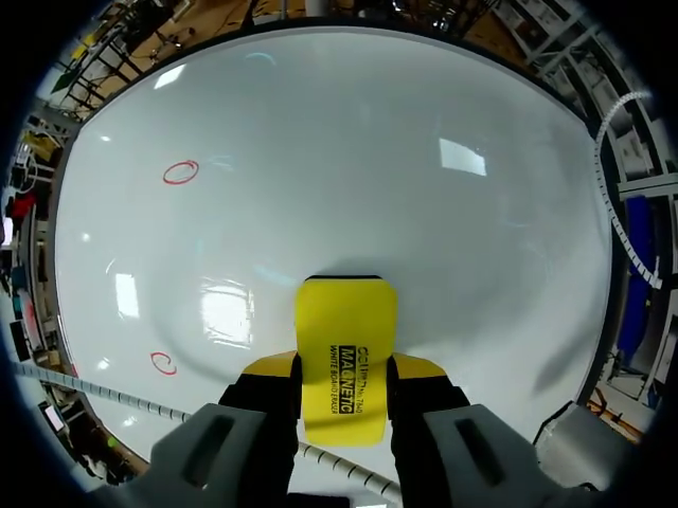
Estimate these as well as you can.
Relative to the camera, the spot at (389, 288) sits at a depth of 4.2 inches.
Comparing the yellow eraser near (343, 316) and the spot at (438, 232), the smaller distance from the camera belongs to the yellow eraser near (343, 316).
The spot at (219, 104) is at a depth of 4.8 inches.
Seen from the camera, the spot at (270, 276) lies at a depth of 5.1 inches.
distance from the spot at (438, 232) to the yellow eraser near (343, 316) is roughly 3.0 inches
The z-distance from the camera to the spot at (165, 286) is 5.0 inches.
